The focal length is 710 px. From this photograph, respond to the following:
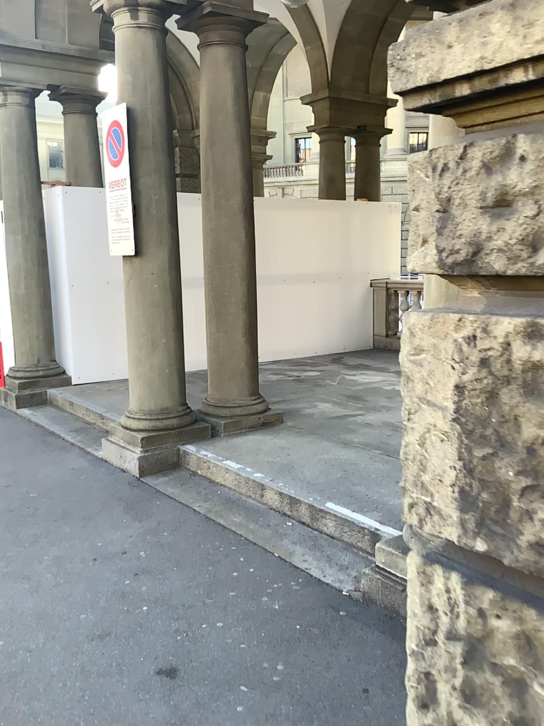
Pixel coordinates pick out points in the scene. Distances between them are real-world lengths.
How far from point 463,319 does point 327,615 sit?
2041mm

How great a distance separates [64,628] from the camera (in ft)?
9.68

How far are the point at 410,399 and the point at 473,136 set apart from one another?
0.51 m

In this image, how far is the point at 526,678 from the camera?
127 centimetres

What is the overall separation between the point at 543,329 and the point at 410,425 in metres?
0.36

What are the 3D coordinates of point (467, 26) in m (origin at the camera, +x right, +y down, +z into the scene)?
(0.33, -0.58, 1.20)

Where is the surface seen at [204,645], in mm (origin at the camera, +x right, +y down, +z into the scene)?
(-263, 1106, 2783)

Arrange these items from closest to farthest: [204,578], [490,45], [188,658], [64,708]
[490,45] → [64,708] → [188,658] → [204,578]

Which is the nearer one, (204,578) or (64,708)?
(64,708)

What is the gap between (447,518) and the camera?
4.54 ft

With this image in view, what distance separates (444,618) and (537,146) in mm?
918

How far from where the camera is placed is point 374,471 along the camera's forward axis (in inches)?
167

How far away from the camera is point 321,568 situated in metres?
3.43

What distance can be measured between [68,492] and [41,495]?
17cm

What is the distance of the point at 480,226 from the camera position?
1.25 meters

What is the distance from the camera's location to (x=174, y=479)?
493 centimetres

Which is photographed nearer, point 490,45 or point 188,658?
point 490,45

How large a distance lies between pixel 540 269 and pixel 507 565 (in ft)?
1.79

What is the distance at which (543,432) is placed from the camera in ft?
3.89

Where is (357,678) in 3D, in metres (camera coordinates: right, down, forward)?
(0.31, 1.13, 2.53)

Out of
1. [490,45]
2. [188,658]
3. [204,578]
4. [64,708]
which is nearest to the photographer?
[490,45]

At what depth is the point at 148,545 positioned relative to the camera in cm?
379
